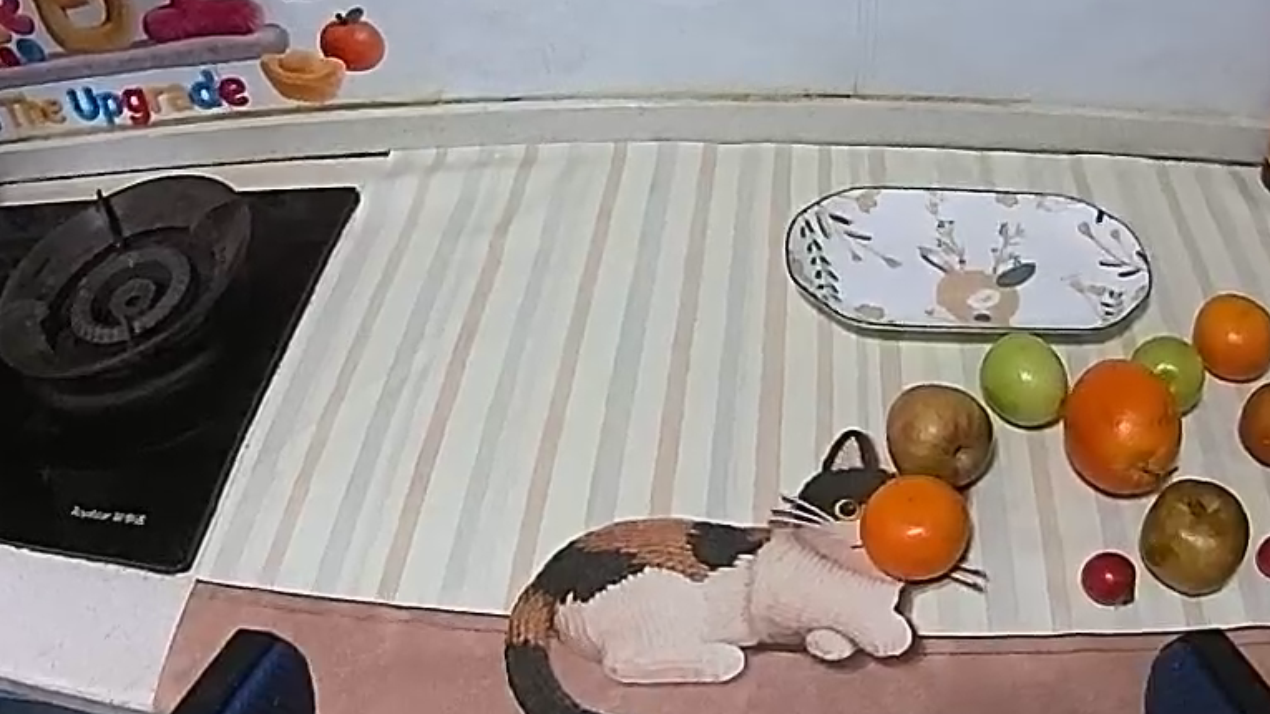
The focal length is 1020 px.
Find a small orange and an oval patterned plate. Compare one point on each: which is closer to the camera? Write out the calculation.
Small orange: pixel (915, 527), depth ~ 55.6 cm
Oval patterned plate: pixel (879, 256), depth ~ 76.3 cm
Depths: 55.6 < 76.3
Answer: small orange
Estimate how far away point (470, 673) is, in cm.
53.9
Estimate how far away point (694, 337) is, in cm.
71.9
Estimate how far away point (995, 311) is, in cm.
71.6
